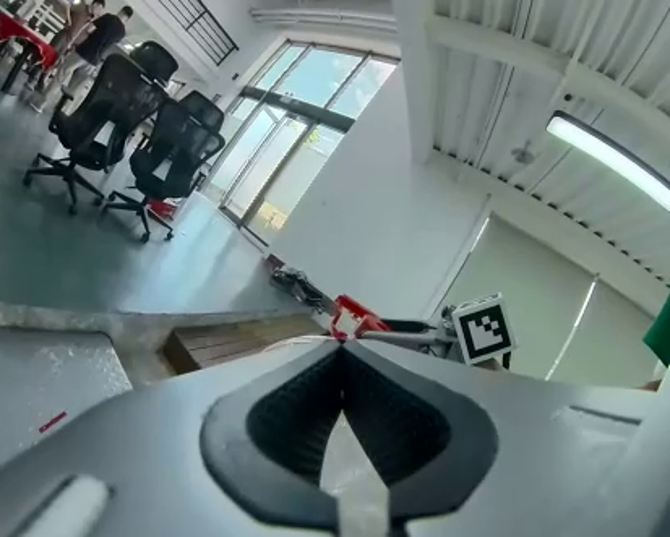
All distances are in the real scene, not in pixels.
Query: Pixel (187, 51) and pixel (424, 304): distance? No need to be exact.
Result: approximately 713 centimetres
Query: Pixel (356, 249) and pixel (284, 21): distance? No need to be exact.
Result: approximately 594 centimetres
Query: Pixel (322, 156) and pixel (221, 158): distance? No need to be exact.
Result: approximately 237 centimetres
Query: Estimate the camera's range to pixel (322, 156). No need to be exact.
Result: approximately 388 centimetres
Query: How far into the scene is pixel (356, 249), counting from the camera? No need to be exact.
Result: approximately 321 centimetres
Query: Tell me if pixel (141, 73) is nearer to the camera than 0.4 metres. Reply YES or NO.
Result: NO
